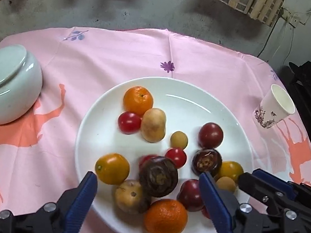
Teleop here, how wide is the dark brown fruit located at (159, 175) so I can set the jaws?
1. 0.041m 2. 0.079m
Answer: 1. 0.041m
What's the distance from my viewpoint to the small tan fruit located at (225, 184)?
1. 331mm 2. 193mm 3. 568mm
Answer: 2. 193mm
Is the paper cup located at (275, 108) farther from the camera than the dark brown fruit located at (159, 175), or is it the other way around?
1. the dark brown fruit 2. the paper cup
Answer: 2. the paper cup
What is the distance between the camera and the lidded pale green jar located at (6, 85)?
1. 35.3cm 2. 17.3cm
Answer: 2. 17.3cm
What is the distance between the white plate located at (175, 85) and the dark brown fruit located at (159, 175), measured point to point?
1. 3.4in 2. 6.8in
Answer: 2. 6.8in
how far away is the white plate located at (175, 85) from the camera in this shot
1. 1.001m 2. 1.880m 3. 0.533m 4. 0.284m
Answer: 4. 0.284m
